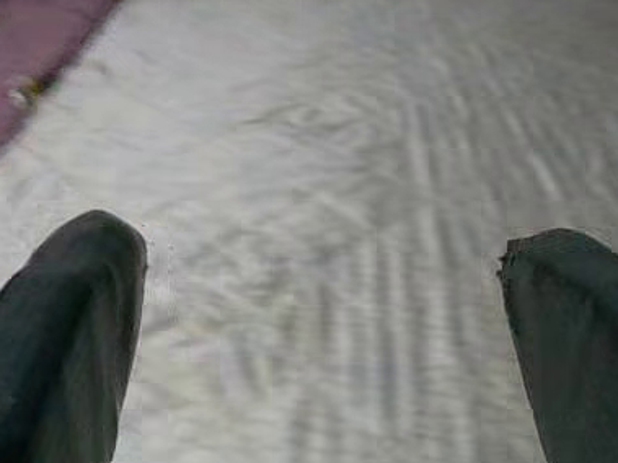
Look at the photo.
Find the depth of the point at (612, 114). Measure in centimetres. 93.0 cm.
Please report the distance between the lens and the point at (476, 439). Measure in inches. 20.5 in.
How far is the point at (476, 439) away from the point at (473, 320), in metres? 0.129 m.
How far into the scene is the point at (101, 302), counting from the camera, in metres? 0.078 m.
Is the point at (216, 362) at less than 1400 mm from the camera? Yes.
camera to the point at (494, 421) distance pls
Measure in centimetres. 53.5 cm.
